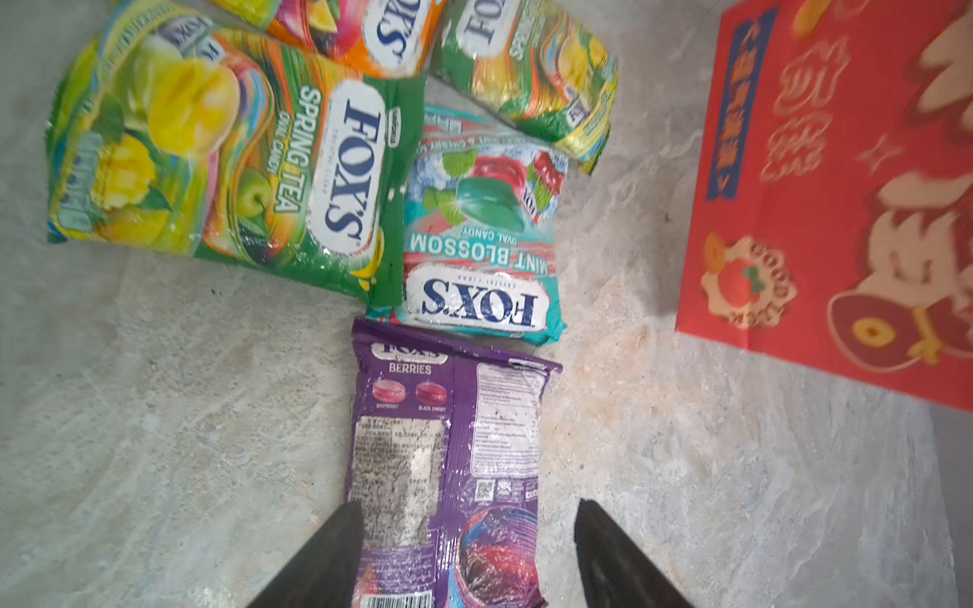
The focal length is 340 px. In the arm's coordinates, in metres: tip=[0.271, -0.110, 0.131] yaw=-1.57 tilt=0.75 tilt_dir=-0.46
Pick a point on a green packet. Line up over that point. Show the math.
Green packet: at (228, 148)
Going straight down, the gripper lands at: (407, 455)
Offset right in the picture ≈ -0.093 m
Offset up in the picture ≈ 0.140 m
Picture right, in the arm's axes = (cos(yaw), sin(yaw)) = (cos(-1.57), sin(-1.57)) = (0.001, -1.000)
Picture up, in the arm's axes = (-sin(yaw), cos(yaw)) = (1.000, 0.001)
Move = offset right · picture right + offset up · picture up = -0.093 · (0.001, -1.000) + 0.140 · (1.000, 0.001) = (0.140, 0.093) m
Goal = tip + move = (0.271, -0.110) + (0.140, 0.093) = (0.411, -0.017) m
Length of the move = √(0.140² + 0.093²) = 0.168 m
Lined up already (within 0.02 m)? 0.168 ≥ 0.02, so no
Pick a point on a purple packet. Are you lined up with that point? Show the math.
Purple packet: at (441, 478)
Going straight down, the gripper lands at: (407, 455)
Offset right in the picture ≈ 0.018 m
Offset up in the picture ≈ -0.012 m
Picture right, in the arm's axes = (cos(yaw), sin(yaw)) = (cos(-1.57), sin(-1.57)) = (0.001, -1.000)
Picture up, in the arm's axes = (-sin(yaw), cos(yaw)) = (1.000, 0.001)
Move = offset right · picture right + offset up · picture up = 0.018 · (0.001, -1.000) + (-0.012) · (1.000, 0.001) = (-0.012, -0.018) m
Goal = tip + move = (0.271, -0.110) + (-0.012, -0.018) = (0.259, -0.128) m
Length of the move = √((-0.012)² + (-0.018)²) = 0.022 m
Lined up (within 0.02 m)? 0.022 ≥ 0.02, so no
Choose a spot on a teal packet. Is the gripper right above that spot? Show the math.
Teal packet: at (484, 186)
Going straight down, the gripper lands at: (407, 455)
Offset right in the picture ≈ 0.040 m
Offset up in the picture ≈ 0.145 m
Picture right, in the arm's axes = (cos(yaw), sin(yaw)) = (cos(-1.57), sin(-1.57)) = (0.001, -1.000)
Picture up, in the arm's axes = (-sin(yaw), cos(yaw)) = (1.000, 0.001)
Move = offset right · picture right + offset up · picture up = 0.040 · (0.001, -1.000) + 0.145 · (1.000, 0.001) = (0.145, -0.040) m
Goal = tip + move = (0.271, -0.110) + (0.145, -0.040) = (0.416, -0.150) m
Length of the move = √(0.145² + (-0.040)²) = 0.150 m
Lined up (within 0.02 m)? 0.150 ≥ 0.02, so no
